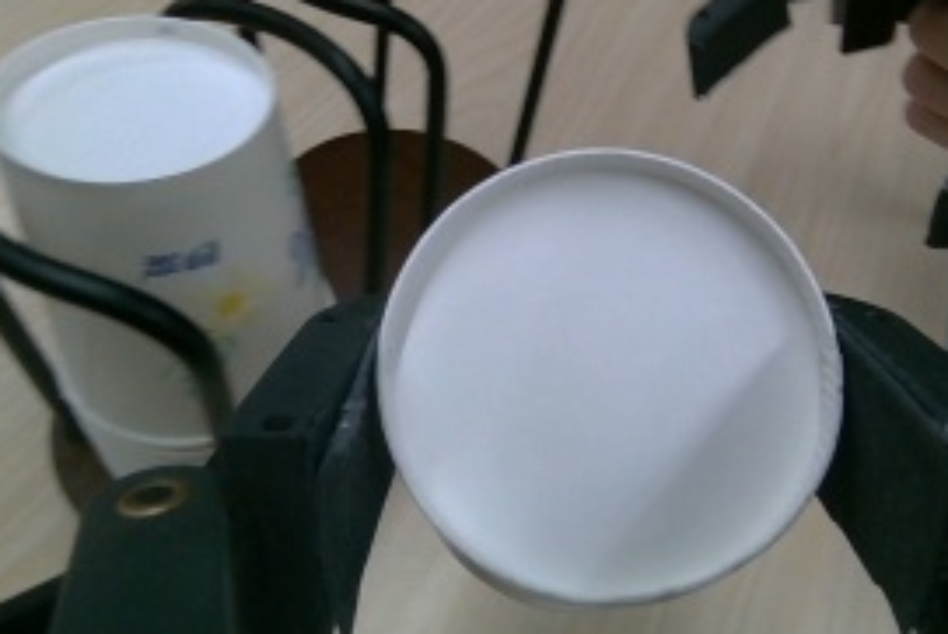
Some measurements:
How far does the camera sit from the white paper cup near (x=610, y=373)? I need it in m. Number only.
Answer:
0.084
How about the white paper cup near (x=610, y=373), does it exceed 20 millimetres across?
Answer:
Yes.
